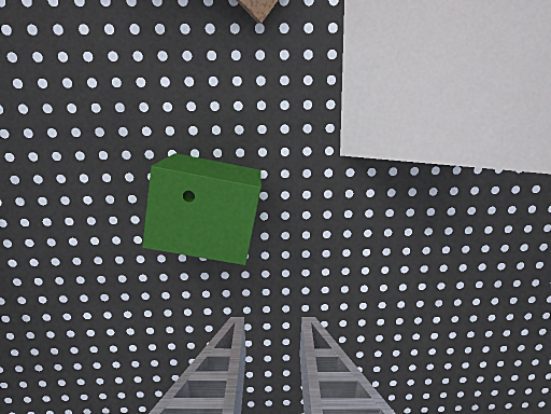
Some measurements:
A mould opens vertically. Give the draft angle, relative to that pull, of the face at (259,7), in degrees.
about 68 deg
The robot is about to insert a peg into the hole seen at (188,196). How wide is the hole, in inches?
about 0.3 in
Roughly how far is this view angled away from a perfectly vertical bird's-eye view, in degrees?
about 16 deg
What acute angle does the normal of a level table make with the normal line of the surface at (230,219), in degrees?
about 0 deg
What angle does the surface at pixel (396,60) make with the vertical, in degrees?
about 44 deg
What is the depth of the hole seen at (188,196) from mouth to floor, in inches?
about 0.3 in
